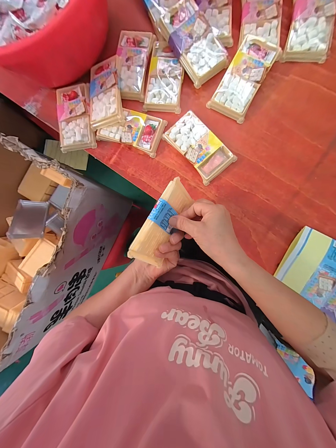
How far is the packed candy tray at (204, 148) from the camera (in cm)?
31.5
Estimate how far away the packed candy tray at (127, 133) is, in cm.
33.2
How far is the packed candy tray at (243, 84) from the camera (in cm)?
30.3
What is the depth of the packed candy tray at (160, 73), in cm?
32.2
